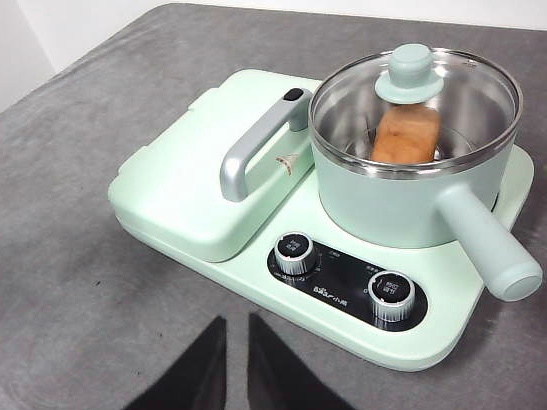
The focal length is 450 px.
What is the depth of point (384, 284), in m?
0.34
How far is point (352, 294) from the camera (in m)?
0.36
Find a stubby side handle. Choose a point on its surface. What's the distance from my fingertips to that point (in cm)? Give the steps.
Where the fingertips would meet: at (238, 330), depth ≈ 12.3 cm
Stubby side handle: at (487, 247), depth ≈ 28.6 cm
Ahead = object depth - fingertip depth = 28.6 - 12.3 = 16.3 cm
Right of the fingertips ≈ 15.8 cm
Down from the fingertips ≈ -1.4 cm
Straight-line distance = √(ahead² + right² + down²) = √(16.3² + 15.8² + (-1.4)²) = 22.7 cm
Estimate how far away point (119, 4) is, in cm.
114.2
